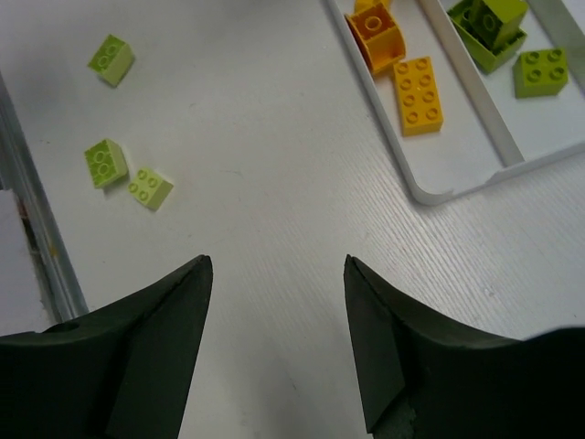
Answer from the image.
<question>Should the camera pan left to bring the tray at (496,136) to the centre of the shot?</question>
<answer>no</answer>
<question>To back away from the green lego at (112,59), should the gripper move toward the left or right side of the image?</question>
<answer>right</answer>
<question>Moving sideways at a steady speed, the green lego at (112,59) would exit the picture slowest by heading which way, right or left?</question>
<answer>right</answer>
